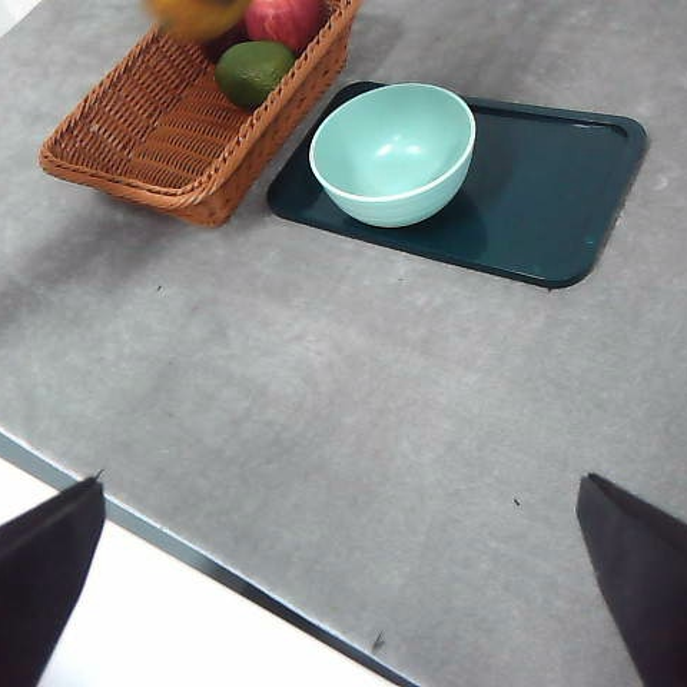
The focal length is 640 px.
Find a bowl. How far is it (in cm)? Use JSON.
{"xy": [391, 156], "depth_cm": 51.4}
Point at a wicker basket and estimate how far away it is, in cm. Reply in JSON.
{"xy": [155, 136], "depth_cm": 62.1}
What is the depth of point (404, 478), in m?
0.387
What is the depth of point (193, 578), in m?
0.388
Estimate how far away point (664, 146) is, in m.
0.475
